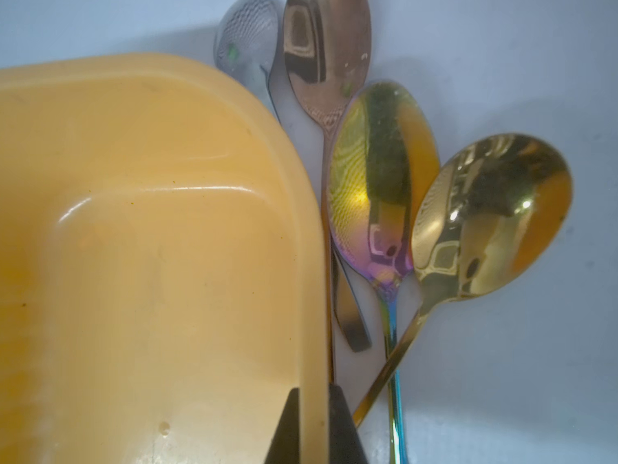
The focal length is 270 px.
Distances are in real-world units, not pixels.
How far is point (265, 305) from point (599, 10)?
6.57 inches

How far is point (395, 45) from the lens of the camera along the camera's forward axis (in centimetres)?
12.3

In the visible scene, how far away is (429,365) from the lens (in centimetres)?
11.2

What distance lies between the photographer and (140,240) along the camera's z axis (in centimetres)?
13.2

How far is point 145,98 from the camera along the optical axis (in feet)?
0.265

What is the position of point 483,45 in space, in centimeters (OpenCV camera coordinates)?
(7.0, -7.0, 11.5)

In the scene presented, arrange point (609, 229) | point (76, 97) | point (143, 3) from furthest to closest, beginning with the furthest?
point (143, 3) → point (609, 229) → point (76, 97)

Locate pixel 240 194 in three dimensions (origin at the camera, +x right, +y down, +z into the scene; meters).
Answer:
(-0.032, -0.016, 0.129)

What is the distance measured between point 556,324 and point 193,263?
150 millimetres

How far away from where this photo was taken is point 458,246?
0.099 m

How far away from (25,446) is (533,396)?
0.722 feet

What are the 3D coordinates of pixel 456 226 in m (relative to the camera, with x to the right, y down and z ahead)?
(0.052, -0.002, 0.099)

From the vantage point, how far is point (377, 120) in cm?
10.9

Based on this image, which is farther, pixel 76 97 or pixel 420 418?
pixel 420 418

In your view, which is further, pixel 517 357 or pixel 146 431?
pixel 146 431

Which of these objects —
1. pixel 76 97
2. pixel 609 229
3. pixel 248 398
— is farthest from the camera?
pixel 248 398

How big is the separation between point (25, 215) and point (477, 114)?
20.0 cm

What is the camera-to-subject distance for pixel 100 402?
5.12 inches

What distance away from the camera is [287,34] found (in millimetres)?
130

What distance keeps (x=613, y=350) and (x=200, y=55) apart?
21.4cm

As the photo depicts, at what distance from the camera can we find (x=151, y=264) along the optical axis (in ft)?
0.433

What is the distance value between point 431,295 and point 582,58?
0.323ft
